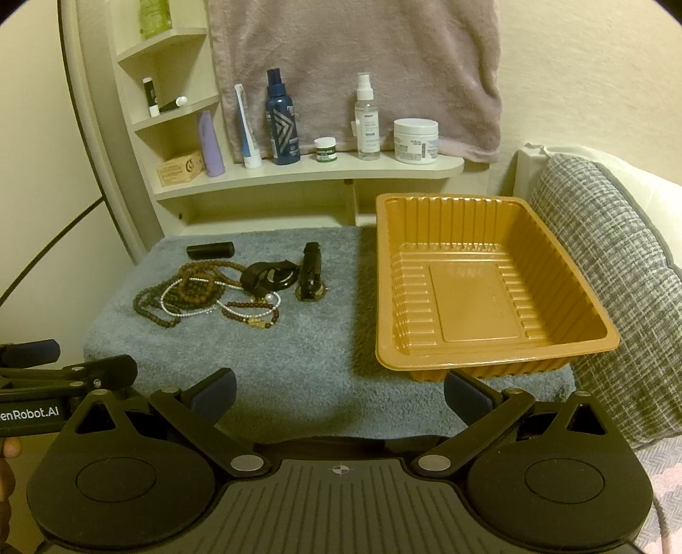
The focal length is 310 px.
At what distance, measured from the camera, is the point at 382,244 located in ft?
1.03

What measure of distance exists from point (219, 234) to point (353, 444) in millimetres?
397

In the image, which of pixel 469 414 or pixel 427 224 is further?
pixel 427 224

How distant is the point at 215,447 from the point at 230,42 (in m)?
0.51

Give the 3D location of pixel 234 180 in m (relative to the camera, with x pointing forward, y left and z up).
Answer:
(0.423, 0.154, 0.165)

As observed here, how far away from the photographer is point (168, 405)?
74 mm

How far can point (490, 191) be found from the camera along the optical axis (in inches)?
20.09

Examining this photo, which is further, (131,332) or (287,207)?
(287,207)

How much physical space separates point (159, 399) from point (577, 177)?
423 mm

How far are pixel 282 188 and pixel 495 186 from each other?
378 millimetres

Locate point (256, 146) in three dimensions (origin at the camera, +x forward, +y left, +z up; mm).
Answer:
(432, 126, 221)

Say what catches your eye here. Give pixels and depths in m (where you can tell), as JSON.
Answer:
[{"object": "orange tray", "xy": [597, 341], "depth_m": 0.191}, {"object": "grey woven cushion", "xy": [605, 264], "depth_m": 0.234}, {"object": "dark red bracelet", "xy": [252, 313]}, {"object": "black case", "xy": [211, 250], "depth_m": 0.432}]

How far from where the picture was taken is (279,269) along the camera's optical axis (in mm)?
370

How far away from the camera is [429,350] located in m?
0.29

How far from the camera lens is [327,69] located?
0.37 metres

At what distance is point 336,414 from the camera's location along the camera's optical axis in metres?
0.25

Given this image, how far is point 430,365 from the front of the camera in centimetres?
20.6
